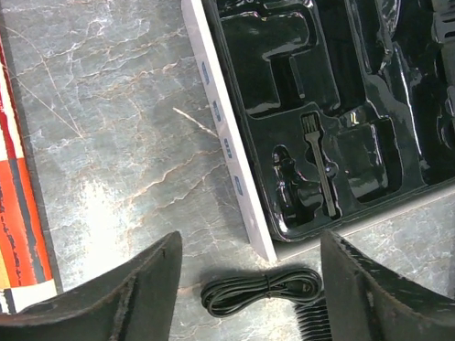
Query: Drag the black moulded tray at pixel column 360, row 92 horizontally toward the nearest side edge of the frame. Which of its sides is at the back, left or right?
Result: left
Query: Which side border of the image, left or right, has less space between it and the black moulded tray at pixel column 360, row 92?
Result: right
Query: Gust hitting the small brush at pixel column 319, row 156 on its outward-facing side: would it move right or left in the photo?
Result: left
